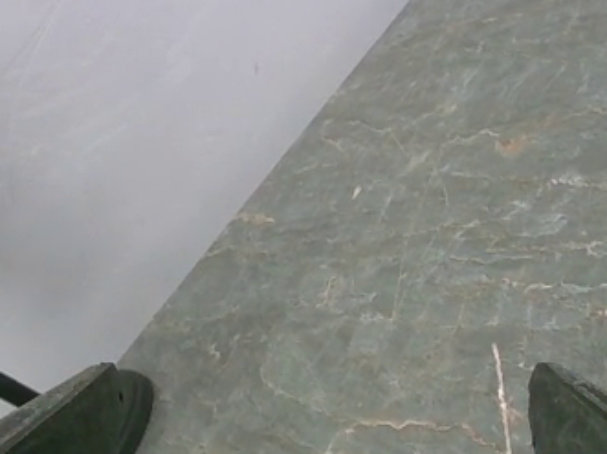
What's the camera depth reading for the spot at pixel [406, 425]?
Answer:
Around 328 mm.
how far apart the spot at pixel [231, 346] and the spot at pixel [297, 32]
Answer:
Around 333 mm.
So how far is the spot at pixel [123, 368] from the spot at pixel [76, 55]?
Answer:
Around 266 mm.
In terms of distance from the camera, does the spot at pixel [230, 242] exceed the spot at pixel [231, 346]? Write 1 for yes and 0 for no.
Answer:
1
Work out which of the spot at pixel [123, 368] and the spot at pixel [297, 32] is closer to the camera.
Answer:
The spot at pixel [123, 368].
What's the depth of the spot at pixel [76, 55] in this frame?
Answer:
Around 620 mm.
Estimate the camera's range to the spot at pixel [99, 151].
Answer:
Around 644 mm.
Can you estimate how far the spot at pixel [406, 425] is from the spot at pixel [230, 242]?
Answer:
Around 302 mm.
